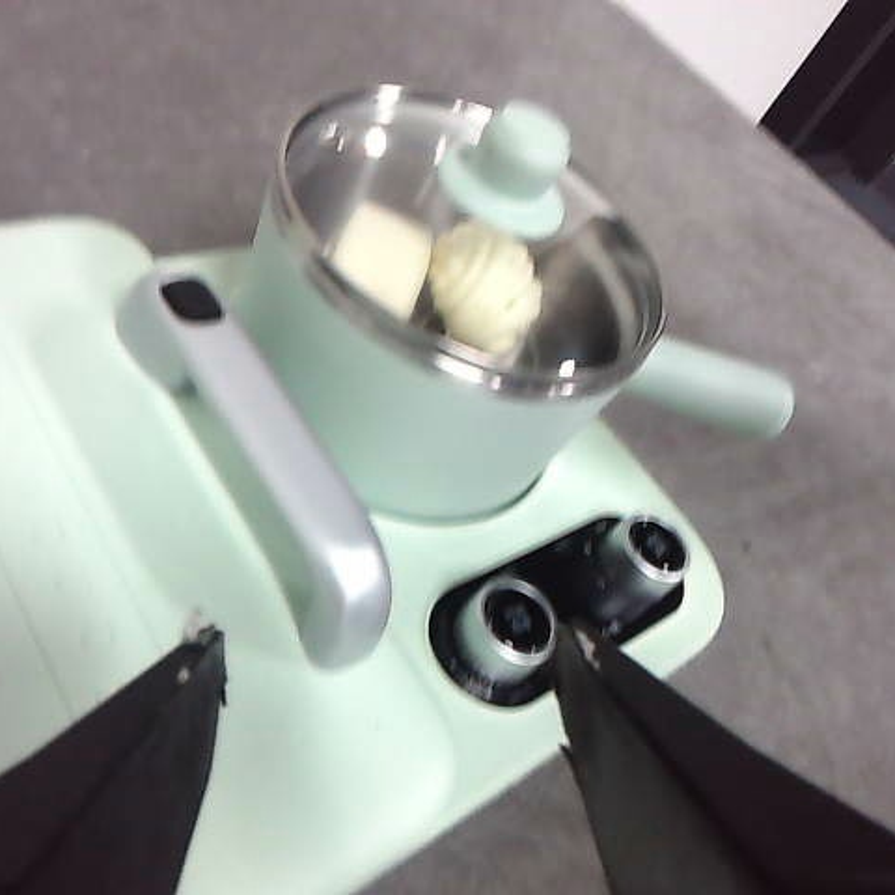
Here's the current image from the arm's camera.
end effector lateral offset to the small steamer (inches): 0.5 right
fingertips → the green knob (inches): 8.4
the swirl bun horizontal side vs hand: right
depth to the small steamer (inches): 10.4
